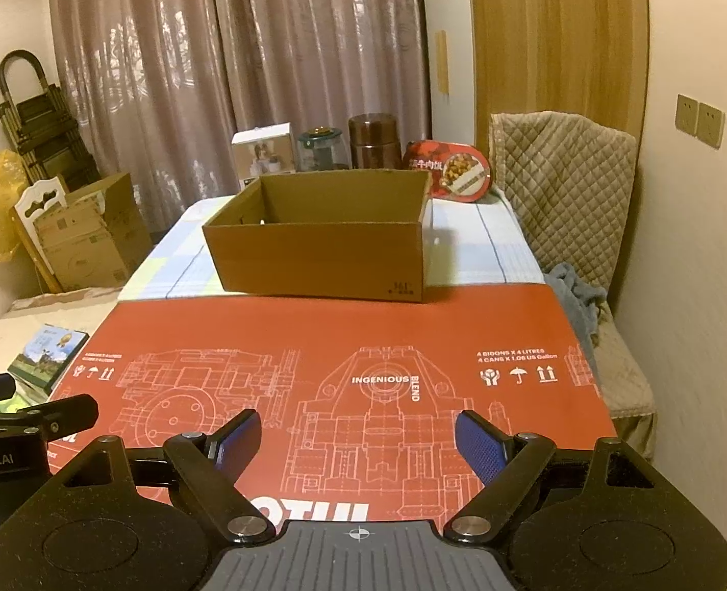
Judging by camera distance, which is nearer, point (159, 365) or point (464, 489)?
point (464, 489)

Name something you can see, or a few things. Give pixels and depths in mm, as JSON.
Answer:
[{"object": "open brown cardboard box", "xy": [319, 247], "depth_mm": 525}]

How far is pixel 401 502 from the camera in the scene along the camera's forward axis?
0.316m

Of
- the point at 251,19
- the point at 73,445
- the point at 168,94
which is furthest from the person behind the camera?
the point at 168,94

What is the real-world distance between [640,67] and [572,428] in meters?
0.958

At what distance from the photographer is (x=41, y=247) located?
1.147 meters

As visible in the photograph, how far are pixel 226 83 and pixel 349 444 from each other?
65.78 inches

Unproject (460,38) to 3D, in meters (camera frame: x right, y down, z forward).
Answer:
(0.252, -0.680, 0.812)

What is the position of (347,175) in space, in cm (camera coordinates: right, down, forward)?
(-2.8, -21.9, 66.9)

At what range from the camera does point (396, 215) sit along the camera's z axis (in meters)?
0.698

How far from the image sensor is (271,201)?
733 mm

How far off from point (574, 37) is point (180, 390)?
42.75 inches

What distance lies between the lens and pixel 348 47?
1.382m

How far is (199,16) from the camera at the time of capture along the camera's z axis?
1.266 meters

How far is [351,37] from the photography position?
135.1 centimetres

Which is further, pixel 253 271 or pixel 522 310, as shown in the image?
pixel 253 271

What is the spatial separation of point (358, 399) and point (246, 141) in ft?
2.038

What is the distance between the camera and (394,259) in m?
0.514
